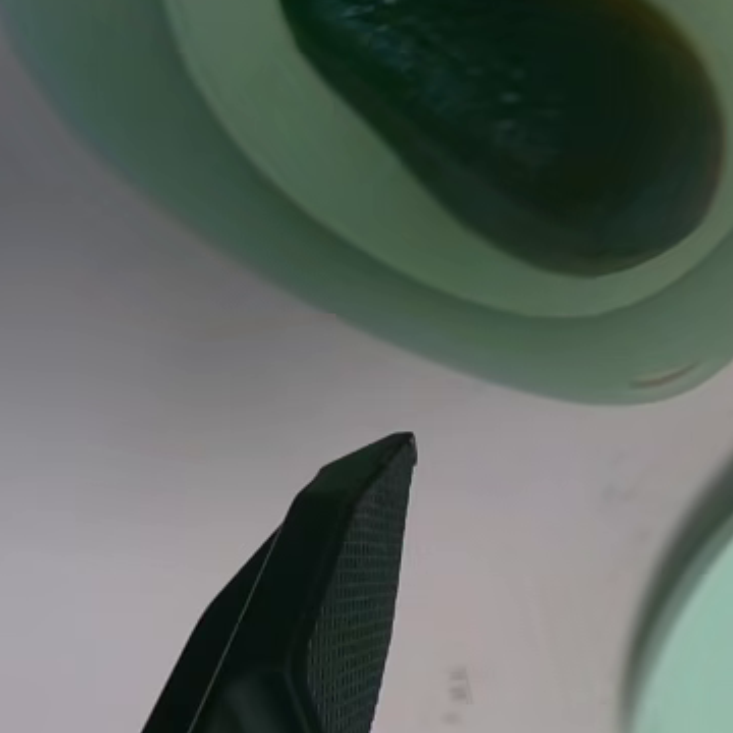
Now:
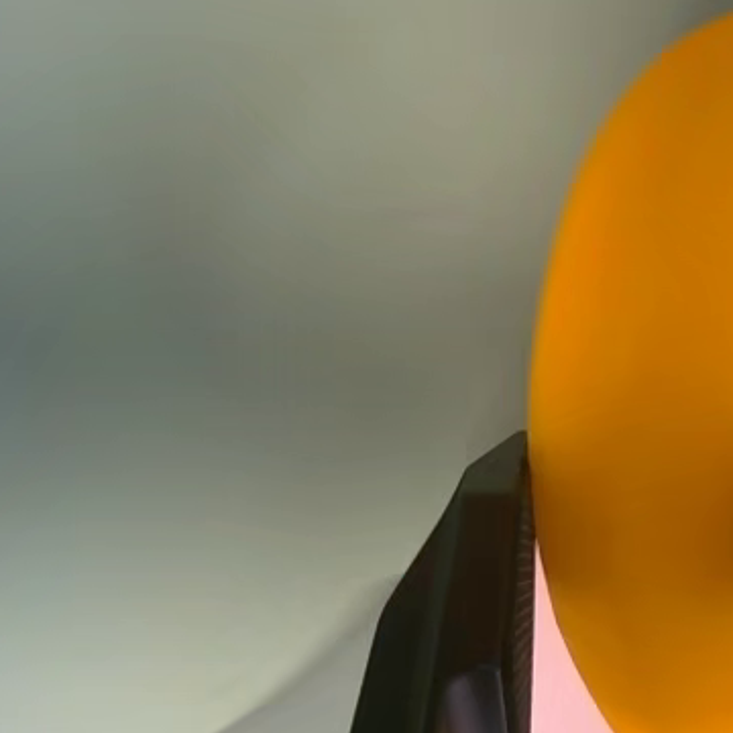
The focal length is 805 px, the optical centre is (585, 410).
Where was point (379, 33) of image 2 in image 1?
out of view
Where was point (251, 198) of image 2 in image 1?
out of view
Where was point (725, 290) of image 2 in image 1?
out of view
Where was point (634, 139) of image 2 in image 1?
out of view
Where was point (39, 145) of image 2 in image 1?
out of view
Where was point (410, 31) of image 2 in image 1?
out of view
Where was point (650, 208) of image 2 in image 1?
out of view
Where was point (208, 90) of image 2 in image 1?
out of view
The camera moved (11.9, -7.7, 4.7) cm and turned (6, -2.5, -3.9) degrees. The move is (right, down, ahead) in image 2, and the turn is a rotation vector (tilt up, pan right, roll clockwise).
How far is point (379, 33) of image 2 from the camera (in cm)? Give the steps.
Match in image 1: out of view, so can't triangulate
Depth ~ 15.4 cm
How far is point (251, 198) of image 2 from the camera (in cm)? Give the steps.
Match in image 1: out of view, so can't triangulate
Depth ~ 15.4 cm
